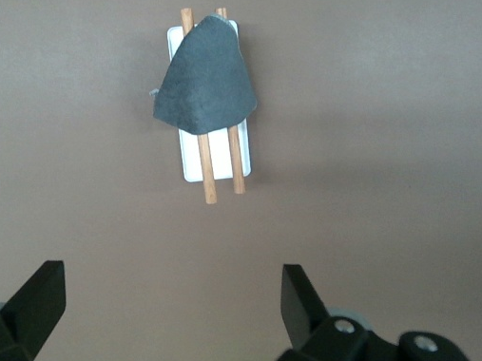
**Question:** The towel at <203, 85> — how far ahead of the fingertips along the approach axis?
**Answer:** 28.5cm

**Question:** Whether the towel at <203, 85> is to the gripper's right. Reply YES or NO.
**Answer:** YES

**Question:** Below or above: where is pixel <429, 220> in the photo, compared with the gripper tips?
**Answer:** above

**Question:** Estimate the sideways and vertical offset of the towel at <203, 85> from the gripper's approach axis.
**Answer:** 1.7cm to the right, 10.9cm up

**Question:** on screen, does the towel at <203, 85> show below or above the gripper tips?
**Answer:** above

